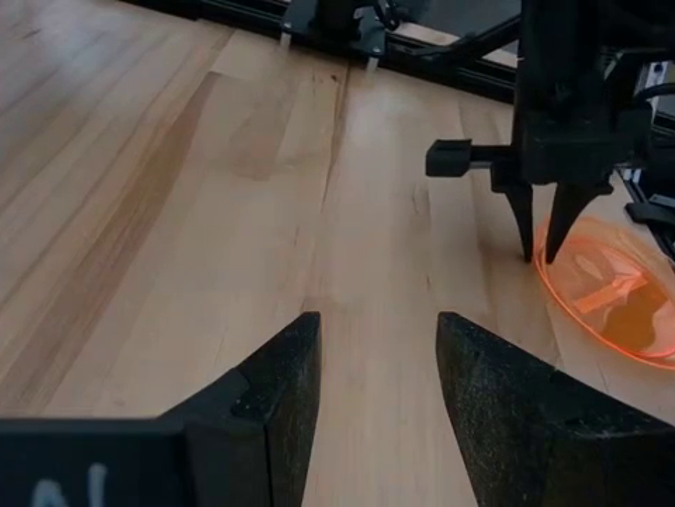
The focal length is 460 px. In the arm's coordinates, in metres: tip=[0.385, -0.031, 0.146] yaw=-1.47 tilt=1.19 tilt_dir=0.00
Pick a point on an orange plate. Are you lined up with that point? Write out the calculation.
Orange plate: at (615, 282)
Going straight down, the gripper lands: below the picture
Error right in the picture ≈ 0.260 m
Error up in the picture ≈ 0.203 m
Picture right, in the arm's axes = (cos(yaw), sin(yaw)) = (cos(-1.47), sin(-1.47)) = (0.101, -0.995)
Picture up, in the arm's axes = (-sin(yaw), cos(yaw)) = (0.995, 0.101)
Move = error right · picture right + error up · picture up = 0.260 · (0.101, -0.995) + 0.203 · (0.995, 0.101) = (0.228, -0.238) m
Target = tip + move = (0.385, -0.031) + (0.228, -0.238) = (0.613, -0.269) m
Length of the move = √(0.228² + (-0.238)²) = 0.330 m
Lined up (within 0.02 m)? 0.330 ≥ 0.02, so no
